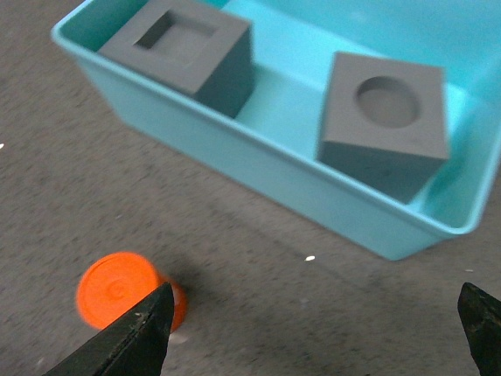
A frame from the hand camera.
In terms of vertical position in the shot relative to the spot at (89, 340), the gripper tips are further up.
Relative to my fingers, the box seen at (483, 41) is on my right.
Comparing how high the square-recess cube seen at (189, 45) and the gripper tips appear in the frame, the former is higher.
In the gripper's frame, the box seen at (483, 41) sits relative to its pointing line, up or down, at 0.048 metres up.
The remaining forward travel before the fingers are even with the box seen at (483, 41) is 0.294 metres.
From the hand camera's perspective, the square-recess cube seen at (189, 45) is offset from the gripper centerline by 0.046 metres up.
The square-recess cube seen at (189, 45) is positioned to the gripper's left.
